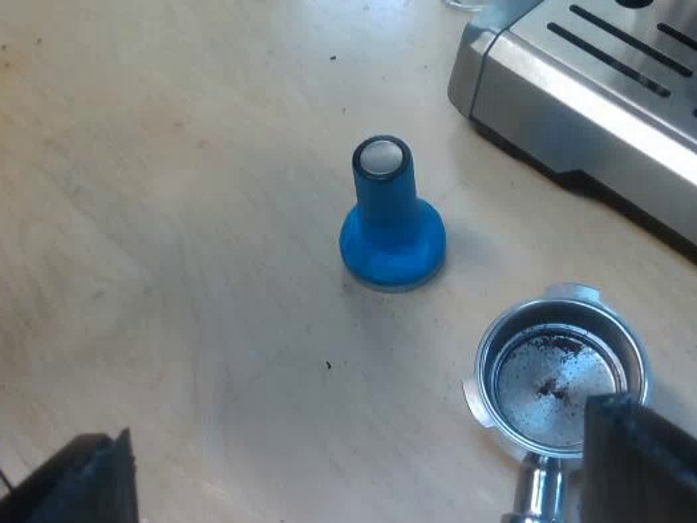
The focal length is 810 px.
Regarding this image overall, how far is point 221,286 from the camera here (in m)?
0.395

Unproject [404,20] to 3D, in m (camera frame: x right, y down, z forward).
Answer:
(0.032, -0.140, 0.479)

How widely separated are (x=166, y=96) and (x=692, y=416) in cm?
32.1

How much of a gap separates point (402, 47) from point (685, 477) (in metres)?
0.409

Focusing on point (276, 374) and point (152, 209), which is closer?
point (276, 374)

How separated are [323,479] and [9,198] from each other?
0.777 feet

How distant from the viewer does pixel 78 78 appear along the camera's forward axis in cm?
48.5

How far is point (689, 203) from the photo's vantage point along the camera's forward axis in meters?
0.340

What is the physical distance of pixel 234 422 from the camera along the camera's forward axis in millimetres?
356

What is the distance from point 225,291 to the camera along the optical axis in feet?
1.291

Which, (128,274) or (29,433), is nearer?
(29,433)

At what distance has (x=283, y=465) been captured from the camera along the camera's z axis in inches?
13.51

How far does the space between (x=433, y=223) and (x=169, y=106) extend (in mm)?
178

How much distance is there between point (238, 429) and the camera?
354mm

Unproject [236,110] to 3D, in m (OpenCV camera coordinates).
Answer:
(-0.062, -0.084, 0.457)

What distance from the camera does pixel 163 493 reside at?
343mm

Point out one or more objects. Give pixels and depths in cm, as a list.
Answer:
- unfilled holder (562,382): 30.1 cm
- blue tamper (390,230): 36.0 cm

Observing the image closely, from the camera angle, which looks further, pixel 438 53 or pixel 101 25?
pixel 101 25
